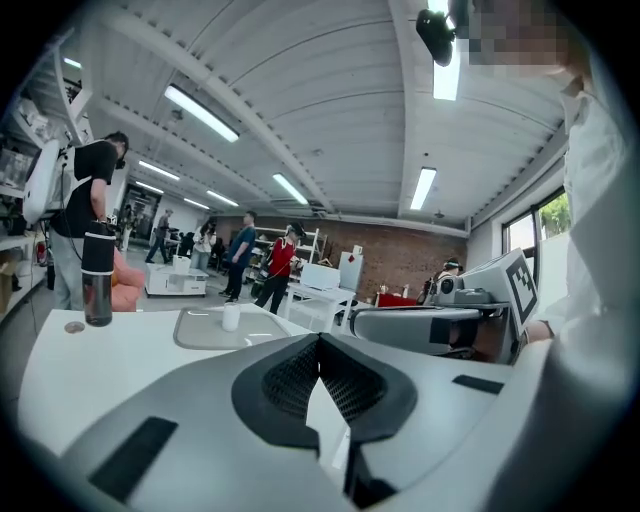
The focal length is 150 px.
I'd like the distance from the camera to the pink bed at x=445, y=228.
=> I'd need a view that shows the pink bed, and this one doesn't.
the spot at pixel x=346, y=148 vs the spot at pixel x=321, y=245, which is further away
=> The spot at pixel x=321, y=245.
